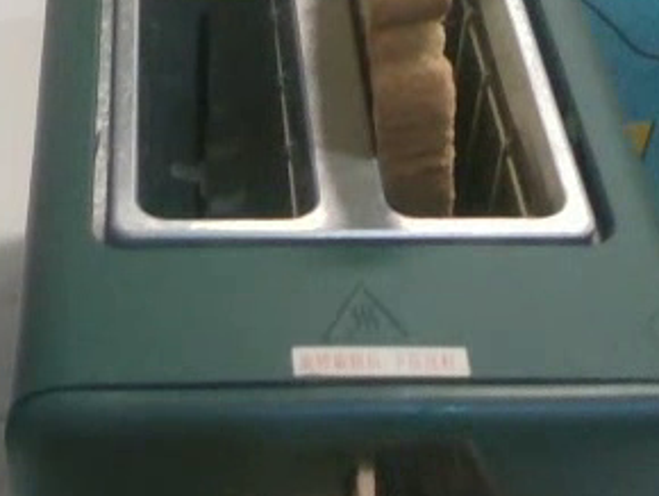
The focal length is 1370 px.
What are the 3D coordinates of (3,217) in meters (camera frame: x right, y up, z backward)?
(-0.117, 0.011, -0.484)

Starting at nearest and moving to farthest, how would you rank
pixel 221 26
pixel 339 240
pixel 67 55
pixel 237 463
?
pixel 237 463, pixel 339 240, pixel 67 55, pixel 221 26

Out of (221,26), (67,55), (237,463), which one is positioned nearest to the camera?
(237,463)

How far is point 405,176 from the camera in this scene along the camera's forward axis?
27.4 centimetres

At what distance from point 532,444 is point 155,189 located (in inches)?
3.68

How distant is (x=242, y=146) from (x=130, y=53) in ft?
0.342

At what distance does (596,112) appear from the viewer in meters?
0.295

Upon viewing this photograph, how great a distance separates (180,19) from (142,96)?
0.306 ft

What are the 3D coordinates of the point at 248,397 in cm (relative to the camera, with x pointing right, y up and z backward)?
(-1.3, -2.5, -23.0)

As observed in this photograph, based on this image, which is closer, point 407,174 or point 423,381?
point 423,381

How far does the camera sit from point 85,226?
256 millimetres

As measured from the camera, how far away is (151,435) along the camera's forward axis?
0.749 feet

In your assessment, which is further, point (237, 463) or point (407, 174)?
point (407, 174)

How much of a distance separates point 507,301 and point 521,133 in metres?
0.056

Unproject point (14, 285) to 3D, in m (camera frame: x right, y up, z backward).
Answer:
(-0.107, -0.013, -0.461)

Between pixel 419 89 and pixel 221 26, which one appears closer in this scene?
pixel 419 89

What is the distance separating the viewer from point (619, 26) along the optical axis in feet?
3.710

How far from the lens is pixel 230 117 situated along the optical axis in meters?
0.399

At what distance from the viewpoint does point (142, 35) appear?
0.310 meters

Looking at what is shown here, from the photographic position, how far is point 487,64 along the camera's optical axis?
0.320 metres

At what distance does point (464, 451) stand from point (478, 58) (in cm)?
16.5

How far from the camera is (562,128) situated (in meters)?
0.290

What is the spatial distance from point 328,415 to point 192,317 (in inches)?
1.19
